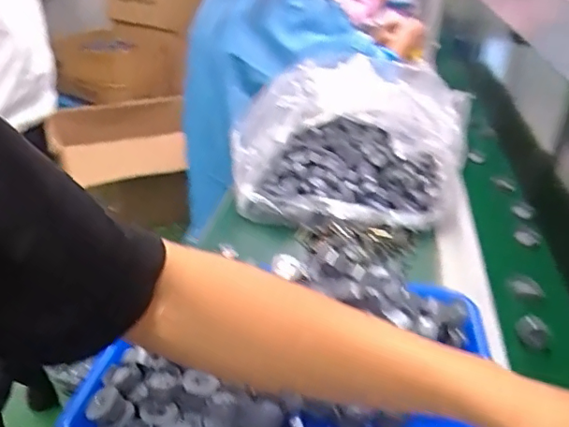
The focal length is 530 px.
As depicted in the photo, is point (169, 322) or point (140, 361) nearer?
point (169, 322)

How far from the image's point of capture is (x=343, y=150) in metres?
0.79

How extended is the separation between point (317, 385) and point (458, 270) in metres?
0.40

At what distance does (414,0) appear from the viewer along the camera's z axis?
2202 mm

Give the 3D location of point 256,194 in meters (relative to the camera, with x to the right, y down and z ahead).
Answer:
(-0.036, -0.025, 0.684)

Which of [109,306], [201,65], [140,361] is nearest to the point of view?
[109,306]

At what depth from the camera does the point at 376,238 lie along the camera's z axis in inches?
25.11

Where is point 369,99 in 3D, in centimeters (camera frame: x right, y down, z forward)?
(13.4, -18.0, 83.4)

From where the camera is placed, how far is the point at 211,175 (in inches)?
51.92

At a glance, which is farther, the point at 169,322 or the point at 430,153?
the point at 430,153

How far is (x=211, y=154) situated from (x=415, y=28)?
572 millimetres

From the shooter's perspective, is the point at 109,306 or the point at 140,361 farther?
the point at 140,361

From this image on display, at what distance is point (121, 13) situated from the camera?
2.45m

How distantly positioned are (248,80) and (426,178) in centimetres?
52.9

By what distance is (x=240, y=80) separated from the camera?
1.12m

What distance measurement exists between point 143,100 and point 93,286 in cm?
221.5

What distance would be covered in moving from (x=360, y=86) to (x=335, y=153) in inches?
5.35

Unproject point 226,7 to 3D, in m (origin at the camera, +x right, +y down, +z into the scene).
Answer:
(-0.133, -0.477, 1.220)

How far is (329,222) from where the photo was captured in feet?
2.15

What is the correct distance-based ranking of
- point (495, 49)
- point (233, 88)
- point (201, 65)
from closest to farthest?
point (233, 88), point (201, 65), point (495, 49)

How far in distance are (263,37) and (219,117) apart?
8.14 inches

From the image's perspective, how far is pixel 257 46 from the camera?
1.13 metres

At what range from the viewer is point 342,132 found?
83.8 cm
